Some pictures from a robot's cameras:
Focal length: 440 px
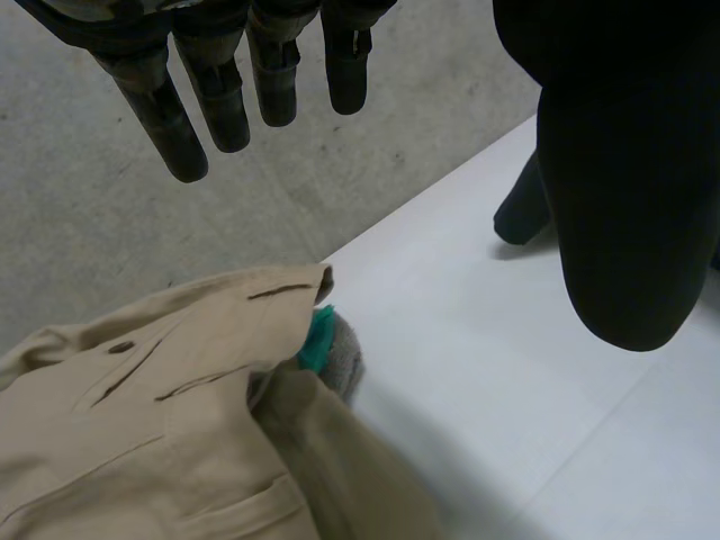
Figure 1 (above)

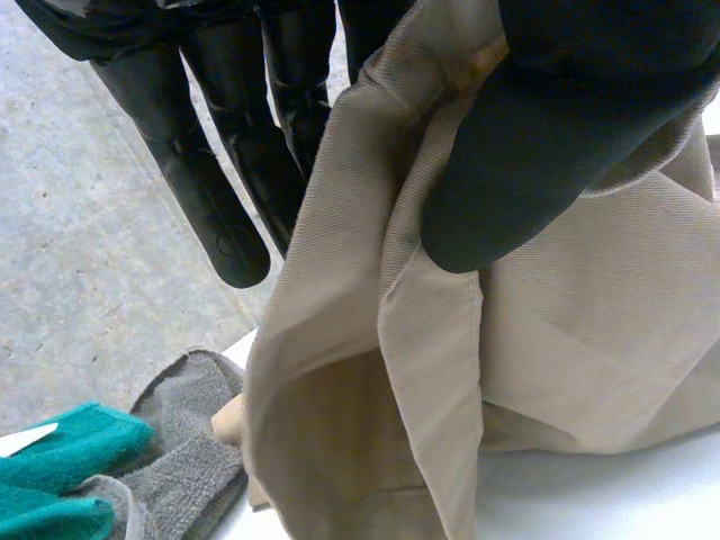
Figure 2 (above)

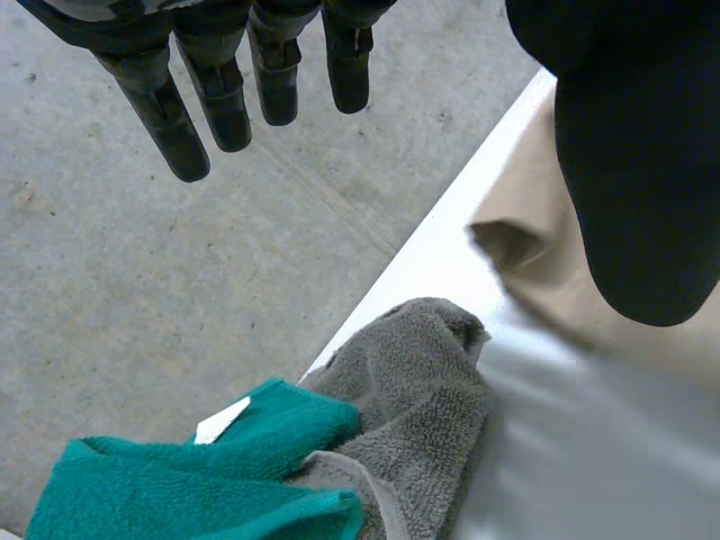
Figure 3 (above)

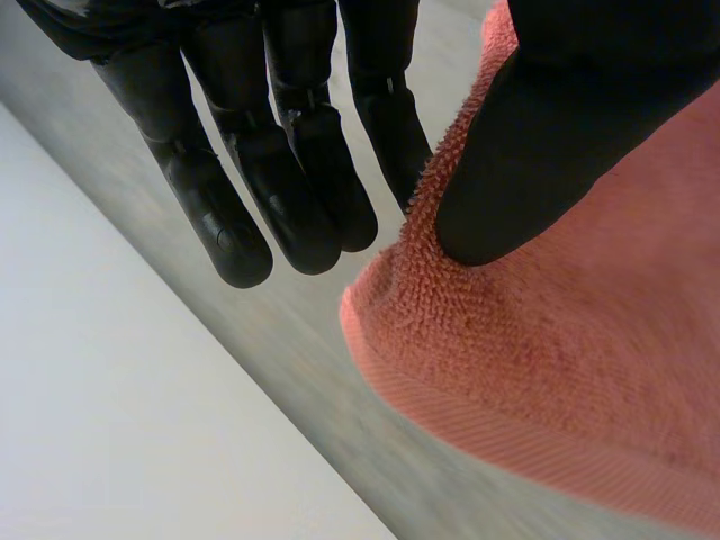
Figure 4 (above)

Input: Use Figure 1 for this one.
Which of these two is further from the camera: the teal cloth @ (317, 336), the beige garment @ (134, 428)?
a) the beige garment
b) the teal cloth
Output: b
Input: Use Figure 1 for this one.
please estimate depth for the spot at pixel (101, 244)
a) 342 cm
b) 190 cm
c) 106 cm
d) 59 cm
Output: d
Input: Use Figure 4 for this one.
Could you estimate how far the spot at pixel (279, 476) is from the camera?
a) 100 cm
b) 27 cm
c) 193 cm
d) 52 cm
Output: d
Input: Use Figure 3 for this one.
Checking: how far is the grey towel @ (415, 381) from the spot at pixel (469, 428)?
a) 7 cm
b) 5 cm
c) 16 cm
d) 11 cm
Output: b
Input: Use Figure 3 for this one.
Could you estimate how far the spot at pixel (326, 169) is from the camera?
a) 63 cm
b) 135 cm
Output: a
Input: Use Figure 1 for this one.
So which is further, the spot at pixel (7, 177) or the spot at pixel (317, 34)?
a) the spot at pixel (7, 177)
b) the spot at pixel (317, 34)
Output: b
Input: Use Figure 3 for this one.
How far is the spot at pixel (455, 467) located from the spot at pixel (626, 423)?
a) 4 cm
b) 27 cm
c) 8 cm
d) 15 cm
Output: c
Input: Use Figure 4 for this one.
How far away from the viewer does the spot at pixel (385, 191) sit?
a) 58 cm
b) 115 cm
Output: a
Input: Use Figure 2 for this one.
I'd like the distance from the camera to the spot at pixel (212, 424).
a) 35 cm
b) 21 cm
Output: a
